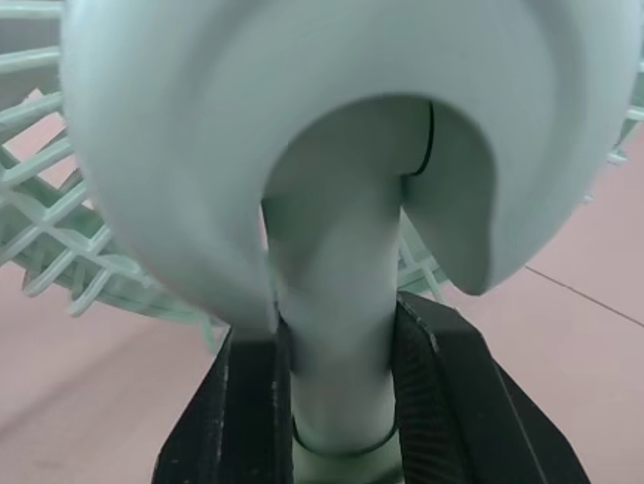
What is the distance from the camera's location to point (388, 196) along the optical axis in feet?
0.23

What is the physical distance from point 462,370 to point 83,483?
20.3 centimetres

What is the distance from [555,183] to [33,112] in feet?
0.21

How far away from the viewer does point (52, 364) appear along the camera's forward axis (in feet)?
0.87

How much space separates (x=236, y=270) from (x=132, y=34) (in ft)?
0.08

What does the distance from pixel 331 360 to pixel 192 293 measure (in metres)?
0.03

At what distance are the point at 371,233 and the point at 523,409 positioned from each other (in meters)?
0.03

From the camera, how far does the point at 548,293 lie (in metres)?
0.27

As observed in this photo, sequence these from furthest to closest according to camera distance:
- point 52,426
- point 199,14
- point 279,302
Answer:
point 52,426
point 279,302
point 199,14

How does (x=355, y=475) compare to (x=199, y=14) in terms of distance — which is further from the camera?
(x=355, y=475)

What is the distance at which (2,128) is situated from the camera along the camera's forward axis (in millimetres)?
78

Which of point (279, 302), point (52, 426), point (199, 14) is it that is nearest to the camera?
point (199, 14)

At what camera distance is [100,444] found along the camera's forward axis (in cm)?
23.2

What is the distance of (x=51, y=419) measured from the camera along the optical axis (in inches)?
9.56

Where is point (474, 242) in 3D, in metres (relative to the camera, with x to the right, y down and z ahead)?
(0.017, 0.000, 0.067)

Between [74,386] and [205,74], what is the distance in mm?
235

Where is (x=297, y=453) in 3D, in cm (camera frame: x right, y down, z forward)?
(-0.4, 3.6, 9.7)

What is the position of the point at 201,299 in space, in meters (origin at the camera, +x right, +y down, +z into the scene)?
(-0.013, 0.006, 0.064)

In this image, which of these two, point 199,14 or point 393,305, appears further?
point 393,305

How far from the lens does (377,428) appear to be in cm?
9.7

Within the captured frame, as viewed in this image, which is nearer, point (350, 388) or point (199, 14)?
point (199, 14)

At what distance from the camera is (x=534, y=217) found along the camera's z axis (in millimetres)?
64

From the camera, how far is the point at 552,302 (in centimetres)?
26.9
